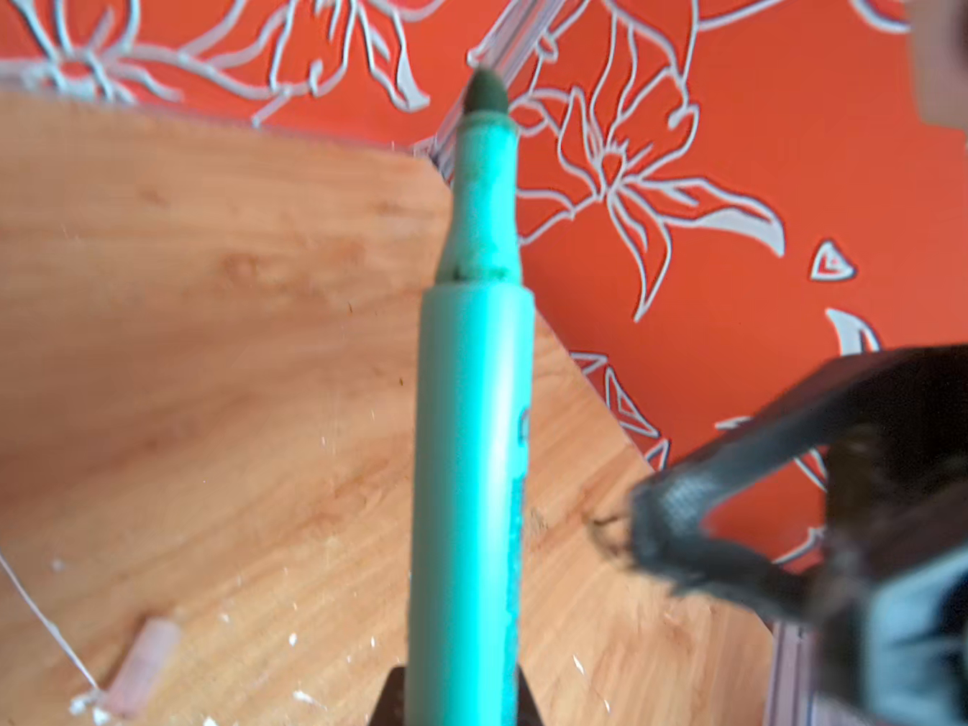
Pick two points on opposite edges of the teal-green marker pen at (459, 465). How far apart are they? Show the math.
Actual span ≈ 1.4 cm
Edges: (415, 463), (526, 468)
Span in the image = √((526 − 415)² + (468 − 463)²) = 111 px
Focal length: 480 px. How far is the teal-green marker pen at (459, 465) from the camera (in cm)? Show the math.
Distance = focal length × actual span ÷ span in the image = 480 × 1.4 ÷ 111 = 6.1 cm
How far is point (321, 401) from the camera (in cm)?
34.8
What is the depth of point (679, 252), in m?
0.59
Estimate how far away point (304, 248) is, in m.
0.42
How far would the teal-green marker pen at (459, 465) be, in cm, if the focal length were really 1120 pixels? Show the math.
Distance = focal length × actual span ÷ span in the image = 1120 × 1.4 ÷ 111 = 14.1 cm
